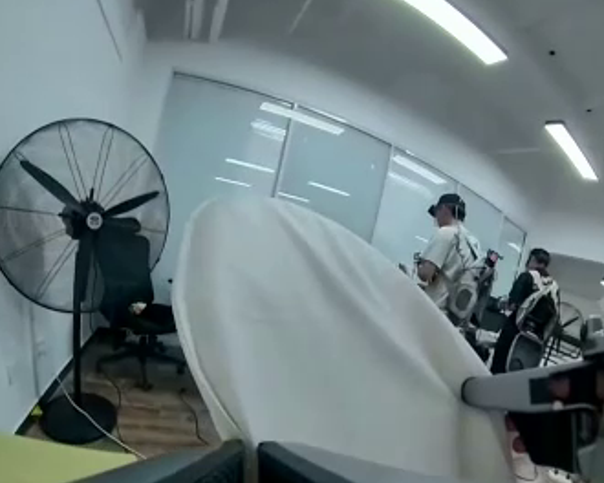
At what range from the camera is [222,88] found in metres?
2.630

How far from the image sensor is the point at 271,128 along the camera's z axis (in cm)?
280.9

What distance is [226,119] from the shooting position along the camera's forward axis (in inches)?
104.20

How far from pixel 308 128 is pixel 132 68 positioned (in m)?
1.789

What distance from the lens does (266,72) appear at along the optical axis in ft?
9.119

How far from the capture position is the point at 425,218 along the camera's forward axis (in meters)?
3.521

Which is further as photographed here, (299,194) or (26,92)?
(299,194)

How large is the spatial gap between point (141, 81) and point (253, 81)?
3.588 ft

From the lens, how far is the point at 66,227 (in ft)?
2.981

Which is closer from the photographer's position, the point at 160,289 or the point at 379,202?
the point at 160,289

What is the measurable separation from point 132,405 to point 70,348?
2.162ft

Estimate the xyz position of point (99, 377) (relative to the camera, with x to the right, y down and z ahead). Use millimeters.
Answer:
(-1426, 926, 1461)

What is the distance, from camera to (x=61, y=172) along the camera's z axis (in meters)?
0.854

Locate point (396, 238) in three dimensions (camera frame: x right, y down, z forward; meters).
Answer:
(1.126, -0.053, 3.345)

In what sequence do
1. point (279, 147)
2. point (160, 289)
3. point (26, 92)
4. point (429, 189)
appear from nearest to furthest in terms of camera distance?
1. point (26, 92)
2. point (160, 289)
3. point (279, 147)
4. point (429, 189)

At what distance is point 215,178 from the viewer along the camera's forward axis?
2.610 m

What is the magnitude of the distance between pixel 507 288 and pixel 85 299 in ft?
17.388
